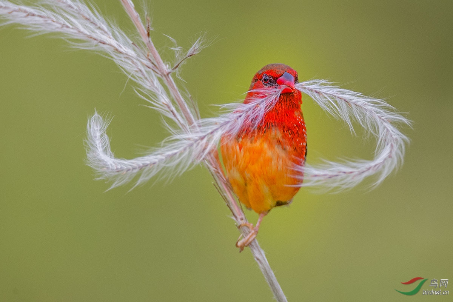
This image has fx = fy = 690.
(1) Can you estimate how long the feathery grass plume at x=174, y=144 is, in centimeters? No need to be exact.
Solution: 6 centimetres
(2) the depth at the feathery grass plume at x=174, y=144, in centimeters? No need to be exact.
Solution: 22 centimetres
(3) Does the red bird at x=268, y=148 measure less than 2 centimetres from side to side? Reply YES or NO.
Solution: NO
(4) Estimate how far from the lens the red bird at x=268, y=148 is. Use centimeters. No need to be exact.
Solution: 26 centimetres
